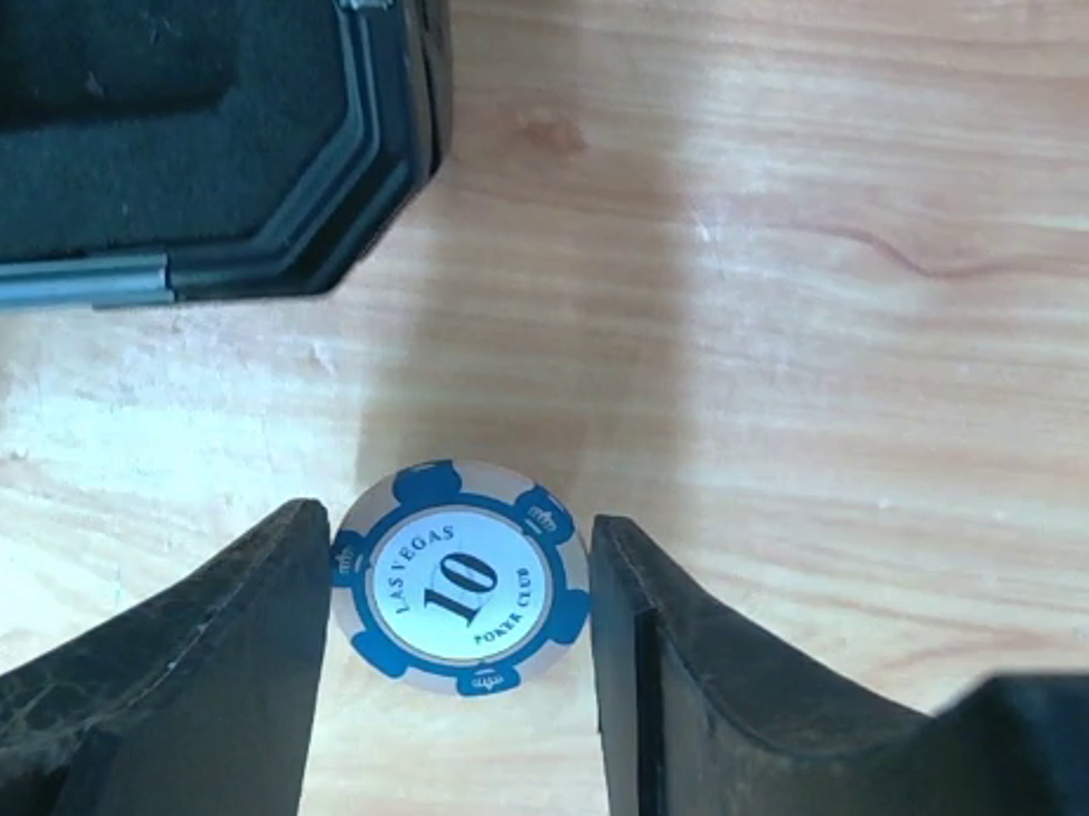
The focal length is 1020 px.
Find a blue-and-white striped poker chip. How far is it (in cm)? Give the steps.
Pixel: (460, 564)
Edge pixels: (460, 461), (460, 694)
Apparent size = 694 - 461 = 233 px
Real size ≈ 3.4 cm
Depth = focal length * real size / apparent size = 1020 * 3.4 / 233 = 14.9 cm
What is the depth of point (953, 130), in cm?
14.5
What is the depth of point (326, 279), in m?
0.103
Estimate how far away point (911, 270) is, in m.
0.152
